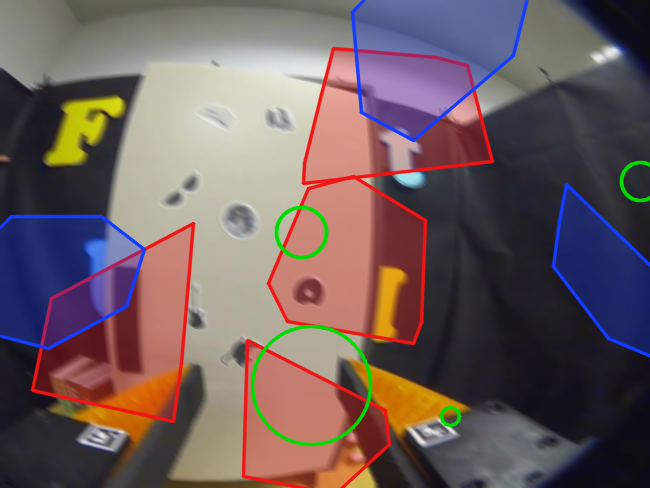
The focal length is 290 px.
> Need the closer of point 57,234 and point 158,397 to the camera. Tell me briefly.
Should be point 158,397.
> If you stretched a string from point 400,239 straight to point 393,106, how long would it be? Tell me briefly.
Close to 0.77 m.
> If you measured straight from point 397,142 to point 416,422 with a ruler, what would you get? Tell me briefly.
About 1.35 m apart.
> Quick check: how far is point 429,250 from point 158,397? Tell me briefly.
Close to 1.25 m.
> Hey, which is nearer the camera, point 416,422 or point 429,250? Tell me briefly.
The closer one is point 416,422.
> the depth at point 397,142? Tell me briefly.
Close to 1.26 m.
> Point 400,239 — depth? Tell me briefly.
1.20 m or so.
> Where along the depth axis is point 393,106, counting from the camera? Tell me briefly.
It's 1.30 m away.
